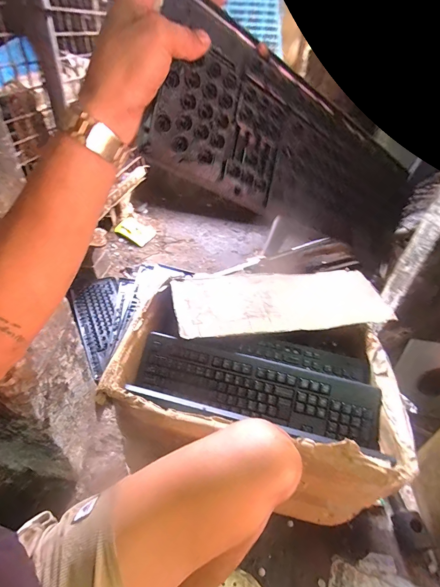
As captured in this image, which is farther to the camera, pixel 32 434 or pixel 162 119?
pixel 32 434

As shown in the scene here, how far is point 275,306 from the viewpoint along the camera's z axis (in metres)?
0.657

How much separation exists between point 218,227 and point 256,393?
3.605ft

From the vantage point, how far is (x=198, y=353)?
0.591 meters

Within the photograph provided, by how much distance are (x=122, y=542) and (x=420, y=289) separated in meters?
0.712

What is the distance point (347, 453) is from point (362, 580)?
1.353ft

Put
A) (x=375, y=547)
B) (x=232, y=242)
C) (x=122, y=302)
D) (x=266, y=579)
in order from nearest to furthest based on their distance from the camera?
(x=266, y=579), (x=375, y=547), (x=122, y=302), (x=232, y=242)

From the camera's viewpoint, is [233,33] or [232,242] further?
[232,242]

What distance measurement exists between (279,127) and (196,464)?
15.63 inches

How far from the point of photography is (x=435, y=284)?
2.242 ft

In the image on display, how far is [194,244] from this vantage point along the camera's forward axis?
56.80 inches

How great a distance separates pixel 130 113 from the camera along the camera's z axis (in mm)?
260

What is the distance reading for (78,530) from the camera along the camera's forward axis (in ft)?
1.137

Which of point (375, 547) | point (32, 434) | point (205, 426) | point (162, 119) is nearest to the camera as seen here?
point (162, 119)

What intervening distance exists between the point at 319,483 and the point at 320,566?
0.309 metres

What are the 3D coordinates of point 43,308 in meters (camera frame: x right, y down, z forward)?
(-0.170, 0.015, 0.287)

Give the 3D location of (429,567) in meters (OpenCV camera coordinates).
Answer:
(0.431, 0.567, 0.623)

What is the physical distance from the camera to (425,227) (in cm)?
67.1

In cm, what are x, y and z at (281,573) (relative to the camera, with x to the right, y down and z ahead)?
(12.7, 57.7, 59.9)

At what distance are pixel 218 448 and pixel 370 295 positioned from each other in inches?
21.05

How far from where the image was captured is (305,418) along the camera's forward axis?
55.3cm

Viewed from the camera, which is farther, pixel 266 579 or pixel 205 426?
pixel 266 579

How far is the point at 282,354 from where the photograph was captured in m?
0.653
